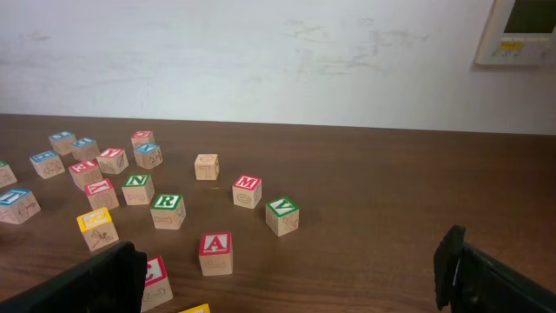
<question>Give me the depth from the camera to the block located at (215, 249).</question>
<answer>The block located at (215, 249) sits about 0.277 m away.</answer>
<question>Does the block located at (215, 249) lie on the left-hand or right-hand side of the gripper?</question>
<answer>Hmm, left.</answer>
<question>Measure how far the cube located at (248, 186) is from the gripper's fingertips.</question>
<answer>I estimate 0.276 m.</answer>
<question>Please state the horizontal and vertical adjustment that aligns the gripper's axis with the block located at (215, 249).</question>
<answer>Aligning the claw with the block located at (215, 249) in the end effector's frame takes 0.061 m to the left and 0.128 m down.</answer>
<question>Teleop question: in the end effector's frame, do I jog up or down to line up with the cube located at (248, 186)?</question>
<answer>To aim directly at the cube located at (248, 186), the end effector must shift, in its own frame, down.</answer>
